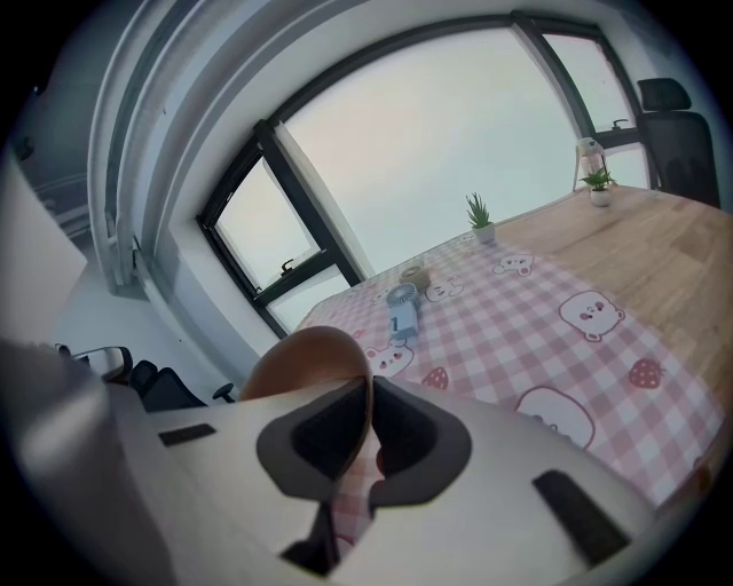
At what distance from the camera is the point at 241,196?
3.022ft

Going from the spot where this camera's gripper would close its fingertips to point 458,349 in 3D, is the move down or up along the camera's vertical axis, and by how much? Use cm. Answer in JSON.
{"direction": "down", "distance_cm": 2.5}

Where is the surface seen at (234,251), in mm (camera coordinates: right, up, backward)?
(-1100, 334, -1163)

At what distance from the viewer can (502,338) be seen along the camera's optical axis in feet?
0.616

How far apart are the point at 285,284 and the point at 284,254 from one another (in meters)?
0.213

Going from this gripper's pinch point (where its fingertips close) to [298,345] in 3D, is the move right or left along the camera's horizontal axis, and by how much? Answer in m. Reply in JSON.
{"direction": "left", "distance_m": 0.057}

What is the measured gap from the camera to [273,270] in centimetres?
121.1

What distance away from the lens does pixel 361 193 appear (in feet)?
2.807

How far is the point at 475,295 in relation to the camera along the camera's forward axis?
284 mm

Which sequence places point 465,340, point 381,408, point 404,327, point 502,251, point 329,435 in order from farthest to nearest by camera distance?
point 502,251 > point 404,327 > point 465,340 > point 381,408 > point 329,435

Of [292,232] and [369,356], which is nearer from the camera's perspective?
[369,356]

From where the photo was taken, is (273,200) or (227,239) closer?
(273,200)

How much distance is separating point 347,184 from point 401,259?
0.516 metres

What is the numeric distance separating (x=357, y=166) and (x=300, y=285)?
33.01 inches

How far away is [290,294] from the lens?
1230 millimetres

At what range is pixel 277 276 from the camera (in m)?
1.225

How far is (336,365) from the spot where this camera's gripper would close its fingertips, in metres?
0.040

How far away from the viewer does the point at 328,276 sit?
1.093 metres

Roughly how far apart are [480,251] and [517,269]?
0.152 meters

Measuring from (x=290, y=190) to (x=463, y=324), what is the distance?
999mm

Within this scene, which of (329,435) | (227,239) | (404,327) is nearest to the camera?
(329,435)

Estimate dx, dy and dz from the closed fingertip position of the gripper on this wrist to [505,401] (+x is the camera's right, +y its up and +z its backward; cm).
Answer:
(14.0, -5.5, -2.1)

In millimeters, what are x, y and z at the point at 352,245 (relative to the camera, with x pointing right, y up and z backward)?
(-109, 279, -999)

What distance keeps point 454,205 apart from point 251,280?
1.538 m

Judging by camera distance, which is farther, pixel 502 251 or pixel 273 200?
pixel 273 200

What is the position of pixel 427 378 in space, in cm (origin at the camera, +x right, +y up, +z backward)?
(7.4, -11.1, -20.5)

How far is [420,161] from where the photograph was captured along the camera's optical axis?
720 mm
